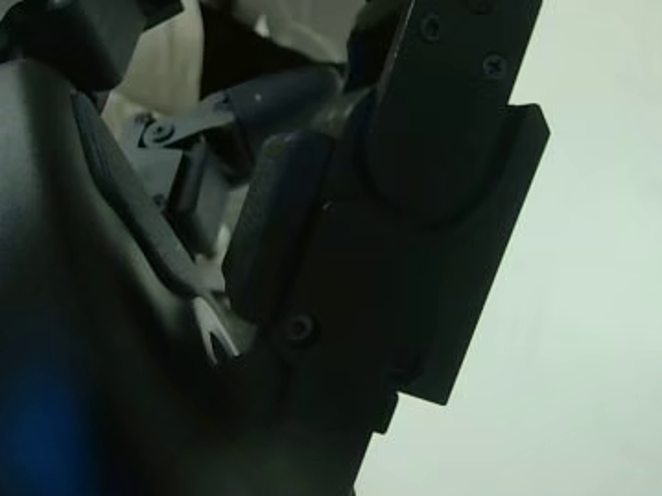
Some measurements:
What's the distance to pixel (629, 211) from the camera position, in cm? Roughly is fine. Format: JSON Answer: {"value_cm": 28}
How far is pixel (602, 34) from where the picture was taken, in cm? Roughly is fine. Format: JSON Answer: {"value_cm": 30}
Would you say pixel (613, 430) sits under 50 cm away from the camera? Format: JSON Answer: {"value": true}
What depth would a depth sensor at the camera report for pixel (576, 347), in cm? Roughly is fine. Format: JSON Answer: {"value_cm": 30}
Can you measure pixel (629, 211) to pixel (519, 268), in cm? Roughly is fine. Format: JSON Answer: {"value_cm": 7}
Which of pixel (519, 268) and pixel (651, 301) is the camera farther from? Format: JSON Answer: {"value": "pixel (519, 268)"}
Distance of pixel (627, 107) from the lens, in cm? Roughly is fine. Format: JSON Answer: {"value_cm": 29}
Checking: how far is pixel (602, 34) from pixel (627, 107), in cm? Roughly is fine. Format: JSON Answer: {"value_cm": 5}
